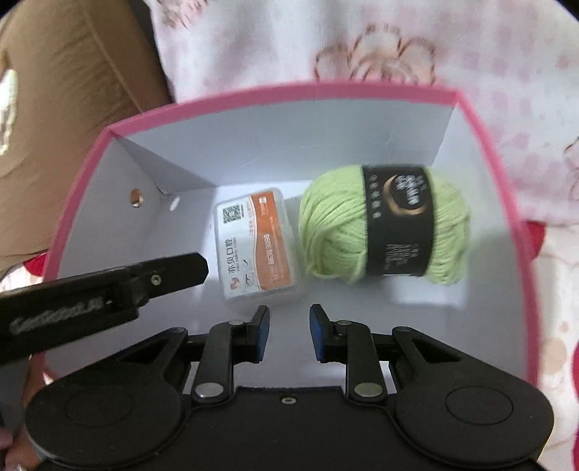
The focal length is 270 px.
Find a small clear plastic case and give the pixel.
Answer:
[257,246]

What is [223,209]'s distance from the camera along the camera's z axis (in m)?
0.213

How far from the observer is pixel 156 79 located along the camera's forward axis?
8.29 inches

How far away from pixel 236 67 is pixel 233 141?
6.2cm

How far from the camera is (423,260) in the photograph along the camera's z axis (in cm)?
15.1

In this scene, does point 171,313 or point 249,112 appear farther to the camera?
point 171,313

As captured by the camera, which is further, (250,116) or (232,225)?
(232,225)

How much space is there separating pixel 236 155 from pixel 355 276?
0.141 metres

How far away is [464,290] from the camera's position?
0.155 meters

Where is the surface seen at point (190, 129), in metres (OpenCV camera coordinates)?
(-0.077, -0.096, 0.189)

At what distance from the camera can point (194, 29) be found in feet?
0.488

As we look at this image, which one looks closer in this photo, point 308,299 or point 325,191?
point 325,191

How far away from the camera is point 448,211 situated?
14.0 centimetres

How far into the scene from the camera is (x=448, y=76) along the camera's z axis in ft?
0.463

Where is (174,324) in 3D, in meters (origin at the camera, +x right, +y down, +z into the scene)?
(-0.099, 0.065, 0.216)

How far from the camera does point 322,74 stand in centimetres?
16.0

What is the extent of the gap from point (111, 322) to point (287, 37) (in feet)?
0.658

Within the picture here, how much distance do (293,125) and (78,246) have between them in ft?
0.625
